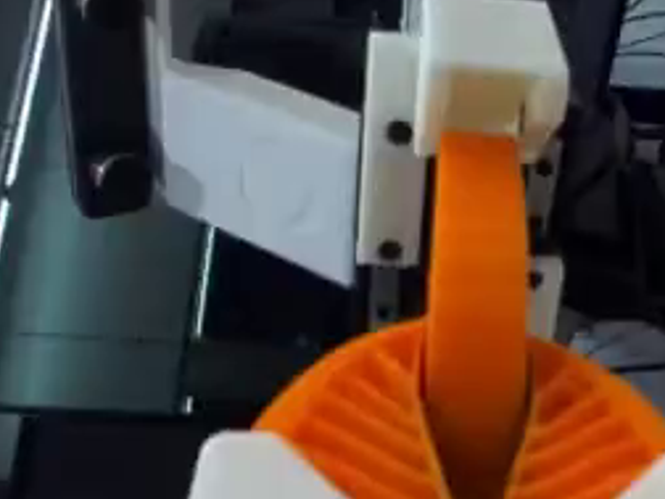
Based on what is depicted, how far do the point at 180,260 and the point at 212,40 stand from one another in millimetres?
2765

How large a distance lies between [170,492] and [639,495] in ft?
6.030

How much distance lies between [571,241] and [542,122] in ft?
0.507

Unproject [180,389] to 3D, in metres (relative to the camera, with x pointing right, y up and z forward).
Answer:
(-0.442, -0.417, 2.924)

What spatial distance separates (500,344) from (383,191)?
131 millimetres

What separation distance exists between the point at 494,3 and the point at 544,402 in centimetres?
13.2

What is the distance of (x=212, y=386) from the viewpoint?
2976 millimetres

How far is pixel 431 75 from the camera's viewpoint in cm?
24.0

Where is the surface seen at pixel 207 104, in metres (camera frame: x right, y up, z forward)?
(-0.042, 0.050, 0.343)

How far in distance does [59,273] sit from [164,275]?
0.311m

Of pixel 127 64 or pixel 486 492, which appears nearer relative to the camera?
pixel 486 492

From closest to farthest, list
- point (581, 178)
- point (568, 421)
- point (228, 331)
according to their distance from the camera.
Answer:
point (568, 421)
point (581, 178)
point (228, 331)

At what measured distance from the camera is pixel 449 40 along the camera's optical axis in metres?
0.246

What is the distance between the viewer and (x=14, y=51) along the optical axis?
3.297 m

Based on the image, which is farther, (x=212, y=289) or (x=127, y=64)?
(x=212, y=289)

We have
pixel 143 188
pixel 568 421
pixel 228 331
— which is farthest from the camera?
pixel 228 331

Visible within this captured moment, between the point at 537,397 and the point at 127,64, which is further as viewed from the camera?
the point at 127,64

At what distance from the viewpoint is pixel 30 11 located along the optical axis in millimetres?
3347

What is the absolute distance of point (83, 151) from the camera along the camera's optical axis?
1.194ft

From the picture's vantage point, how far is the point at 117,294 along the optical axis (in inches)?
120.24

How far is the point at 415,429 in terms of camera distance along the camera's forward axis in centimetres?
16.6

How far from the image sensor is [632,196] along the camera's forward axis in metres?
0.404

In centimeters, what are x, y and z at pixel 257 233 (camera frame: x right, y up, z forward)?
(-2.6, 0.5, 34.6)
